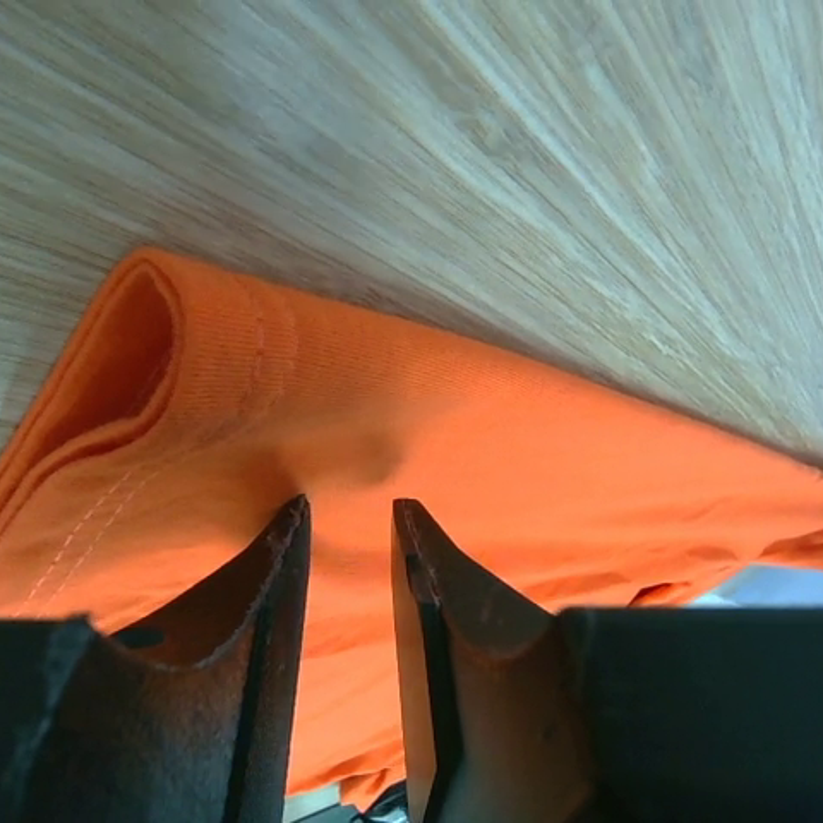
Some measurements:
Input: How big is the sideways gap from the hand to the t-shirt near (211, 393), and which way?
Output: Taken left-right from the claw, the t-shirt near (211, 393) is located 0.8 inches left.
